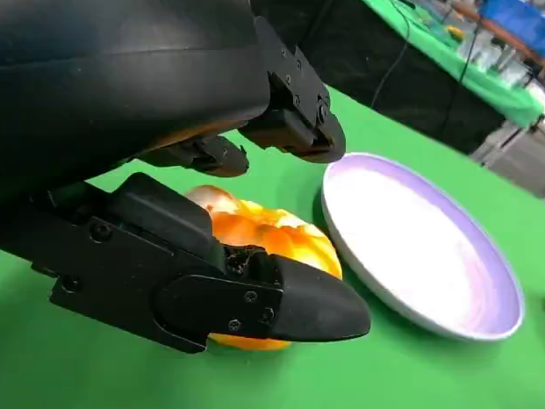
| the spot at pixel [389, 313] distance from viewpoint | 0.240 m |
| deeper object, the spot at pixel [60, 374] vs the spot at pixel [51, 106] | The spot at pixel [60, 374] |
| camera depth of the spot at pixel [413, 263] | 0.293 m |
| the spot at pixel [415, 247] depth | 0.311 m |
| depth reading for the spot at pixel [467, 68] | 0.898 m |
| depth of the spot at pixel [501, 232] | 0.432 m |
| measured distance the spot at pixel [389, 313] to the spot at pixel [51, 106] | 0.237 m |
